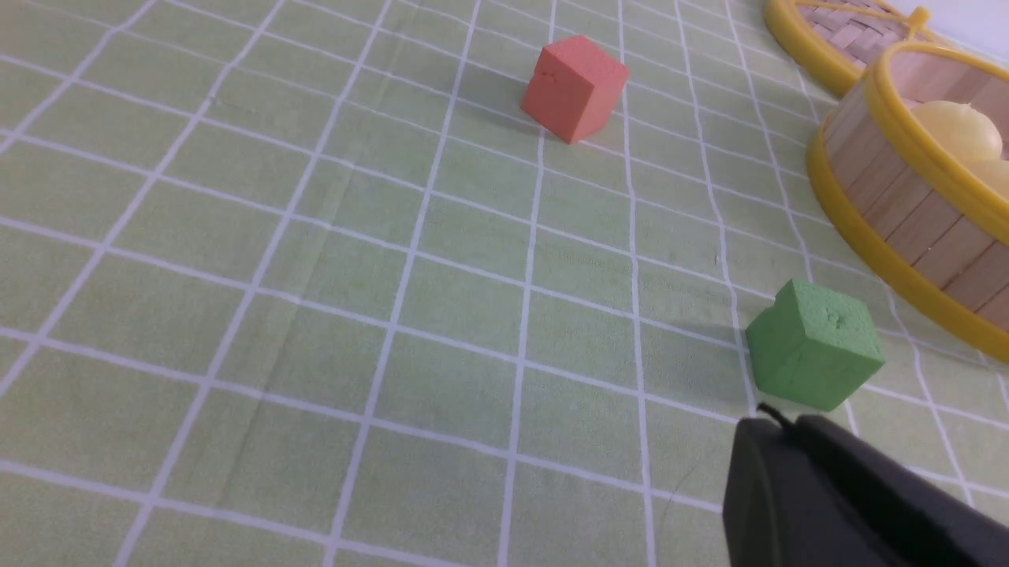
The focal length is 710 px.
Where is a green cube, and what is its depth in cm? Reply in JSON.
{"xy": [817, 358], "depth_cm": 27.2}
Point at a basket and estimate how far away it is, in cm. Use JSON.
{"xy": [891, 197], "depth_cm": 36.8}
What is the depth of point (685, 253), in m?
0.333
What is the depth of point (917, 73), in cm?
46.8
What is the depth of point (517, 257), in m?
0.294
